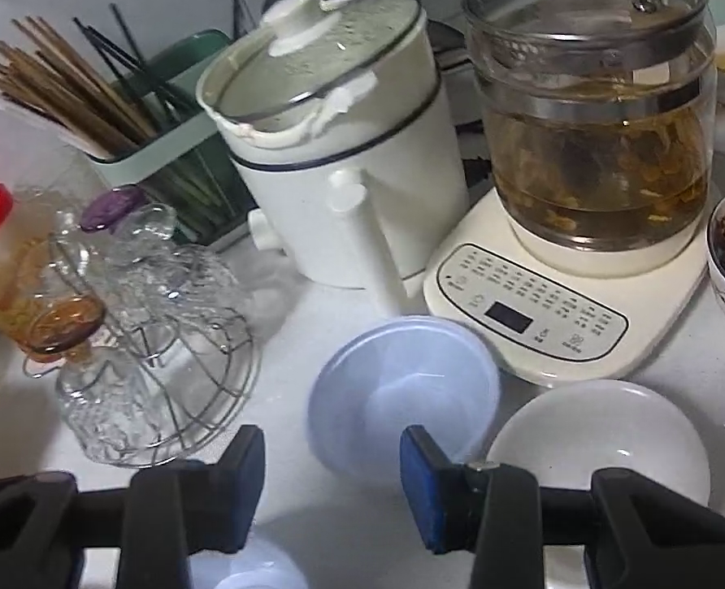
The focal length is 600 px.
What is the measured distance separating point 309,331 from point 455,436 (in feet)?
0.512

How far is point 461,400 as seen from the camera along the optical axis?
0.387 meters

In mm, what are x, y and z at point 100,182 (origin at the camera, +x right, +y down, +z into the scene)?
(-232, -100, 491)

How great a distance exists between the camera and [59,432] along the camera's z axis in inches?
18.67

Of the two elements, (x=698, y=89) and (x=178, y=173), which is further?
(x=178, y=173)

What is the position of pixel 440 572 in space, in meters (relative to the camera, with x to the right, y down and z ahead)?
(0.046, 0.158, 0.314)

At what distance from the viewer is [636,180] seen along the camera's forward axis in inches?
12.26

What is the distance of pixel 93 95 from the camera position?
46.3 cm

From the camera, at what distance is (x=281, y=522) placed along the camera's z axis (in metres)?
0.365

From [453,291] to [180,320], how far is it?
0.191 metres

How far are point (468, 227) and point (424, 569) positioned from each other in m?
0.246

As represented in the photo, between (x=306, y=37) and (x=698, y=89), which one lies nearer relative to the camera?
(x=698, y=89)

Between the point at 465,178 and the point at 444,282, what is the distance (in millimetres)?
113

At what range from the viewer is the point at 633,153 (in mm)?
299

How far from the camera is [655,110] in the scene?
0.910 feet

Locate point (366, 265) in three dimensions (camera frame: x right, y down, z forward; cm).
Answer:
(0.3, -1.9, 38.3)

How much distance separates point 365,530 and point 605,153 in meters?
0.259

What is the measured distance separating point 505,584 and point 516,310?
0.329 m

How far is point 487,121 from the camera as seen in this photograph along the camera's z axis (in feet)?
1.188

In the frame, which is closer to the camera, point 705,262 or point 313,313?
point 705,262

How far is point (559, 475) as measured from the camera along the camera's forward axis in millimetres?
323

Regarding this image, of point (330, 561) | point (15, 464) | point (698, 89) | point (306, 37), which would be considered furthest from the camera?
point (15, 464)

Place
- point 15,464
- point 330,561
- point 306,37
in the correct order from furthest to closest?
point 15,464 → point 306,37 → point 330,561
